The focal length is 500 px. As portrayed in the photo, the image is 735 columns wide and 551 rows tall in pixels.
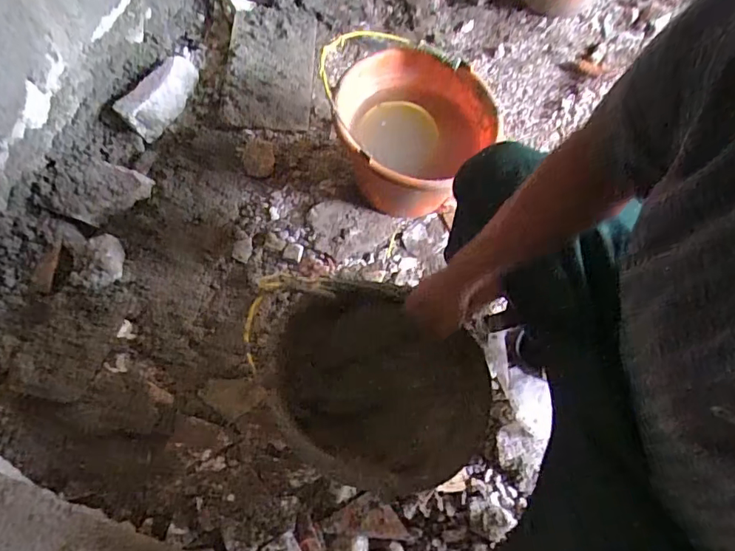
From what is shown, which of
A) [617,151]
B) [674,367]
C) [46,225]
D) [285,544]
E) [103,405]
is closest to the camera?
[674,367]

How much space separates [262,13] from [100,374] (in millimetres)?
841

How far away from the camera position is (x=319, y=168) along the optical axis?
99.8cm

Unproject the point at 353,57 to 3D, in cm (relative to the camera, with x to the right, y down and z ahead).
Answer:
(-3.2, -48.3, 111.6)

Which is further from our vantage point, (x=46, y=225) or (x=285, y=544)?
(x=46, y=225)

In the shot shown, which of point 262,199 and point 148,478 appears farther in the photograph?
point 262,199

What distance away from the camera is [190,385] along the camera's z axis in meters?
0.841

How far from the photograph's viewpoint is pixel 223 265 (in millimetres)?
926

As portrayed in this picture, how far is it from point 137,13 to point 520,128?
0.865 meters

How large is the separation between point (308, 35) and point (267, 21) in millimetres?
97

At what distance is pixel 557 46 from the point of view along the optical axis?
112.0cm

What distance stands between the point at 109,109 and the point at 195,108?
170 millimetres

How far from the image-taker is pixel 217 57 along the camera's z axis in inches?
44.75

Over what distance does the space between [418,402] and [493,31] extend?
2.959 feet

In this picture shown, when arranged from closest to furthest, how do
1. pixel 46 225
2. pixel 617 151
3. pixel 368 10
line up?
1. pixel 617 151
2. pixel 46 225
3. pixel 368 10

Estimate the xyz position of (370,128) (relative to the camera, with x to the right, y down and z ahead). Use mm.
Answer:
(6, -260, 892)

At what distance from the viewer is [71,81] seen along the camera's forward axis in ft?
3.255

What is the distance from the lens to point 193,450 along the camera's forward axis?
79.8 centimetres

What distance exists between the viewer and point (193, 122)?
1048 millimetres

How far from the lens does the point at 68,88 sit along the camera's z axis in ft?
3.249

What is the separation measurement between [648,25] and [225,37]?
0.953 metres

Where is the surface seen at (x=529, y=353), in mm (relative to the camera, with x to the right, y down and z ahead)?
(254, 122, 787)

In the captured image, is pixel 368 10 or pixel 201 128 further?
pixel 368 10
